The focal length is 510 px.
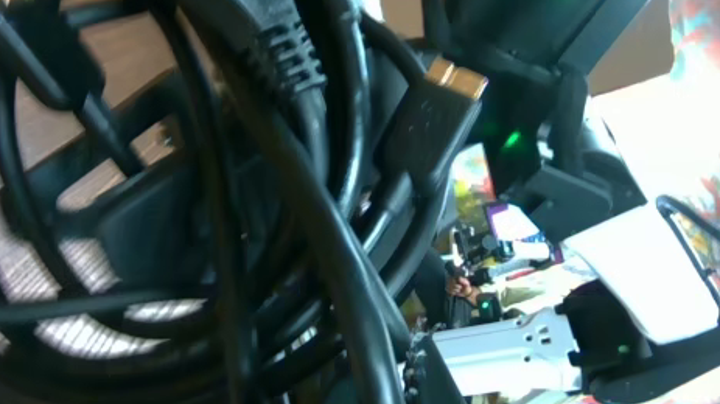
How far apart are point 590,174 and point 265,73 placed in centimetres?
18.9

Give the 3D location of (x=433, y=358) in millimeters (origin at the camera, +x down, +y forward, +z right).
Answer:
(25, 81, 12)

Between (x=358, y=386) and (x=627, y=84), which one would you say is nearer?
(x=358, y=386)

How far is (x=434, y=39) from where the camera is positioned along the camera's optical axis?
20.9 centimetres

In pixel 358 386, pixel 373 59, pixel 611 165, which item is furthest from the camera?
pixel 611 165

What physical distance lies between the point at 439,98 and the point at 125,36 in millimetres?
513

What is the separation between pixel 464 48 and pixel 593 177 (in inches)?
3.67

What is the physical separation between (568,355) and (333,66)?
380 mm

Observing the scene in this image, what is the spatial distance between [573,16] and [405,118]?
110mm

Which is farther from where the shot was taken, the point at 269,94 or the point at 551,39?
the point at 551,39

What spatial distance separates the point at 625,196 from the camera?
0.828ft

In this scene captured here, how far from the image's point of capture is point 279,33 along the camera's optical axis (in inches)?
4.03

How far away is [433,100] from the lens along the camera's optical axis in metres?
0.125

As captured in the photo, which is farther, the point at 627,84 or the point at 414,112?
the point at 627,84

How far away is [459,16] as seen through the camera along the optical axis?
20.1cm

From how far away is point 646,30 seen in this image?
2.508 feet

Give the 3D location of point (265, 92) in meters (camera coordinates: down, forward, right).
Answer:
(-0.022, 0.103, -0.019)

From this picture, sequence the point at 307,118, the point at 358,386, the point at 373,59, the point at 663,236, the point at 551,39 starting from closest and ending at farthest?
1. the point at 358,386
2. the point at 307,118
3. the point at 373,59
4. the point at 551,39
5. the point at 663,236

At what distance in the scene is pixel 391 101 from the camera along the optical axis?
12.9cm

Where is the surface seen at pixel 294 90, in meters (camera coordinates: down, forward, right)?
(-0.022, 0.102, -0.013)

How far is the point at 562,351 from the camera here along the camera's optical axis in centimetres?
41.1

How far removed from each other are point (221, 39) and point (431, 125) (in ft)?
0.173

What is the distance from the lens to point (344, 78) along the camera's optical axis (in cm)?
11.1
